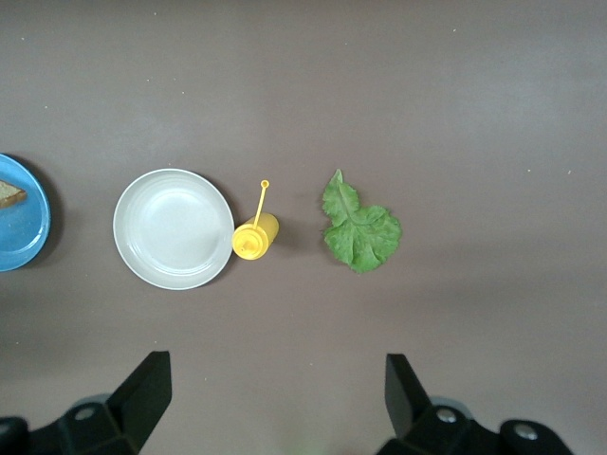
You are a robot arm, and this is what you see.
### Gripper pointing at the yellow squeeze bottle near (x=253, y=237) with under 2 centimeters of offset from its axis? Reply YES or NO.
NO

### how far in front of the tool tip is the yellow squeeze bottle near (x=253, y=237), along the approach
roughly 11.7 inches

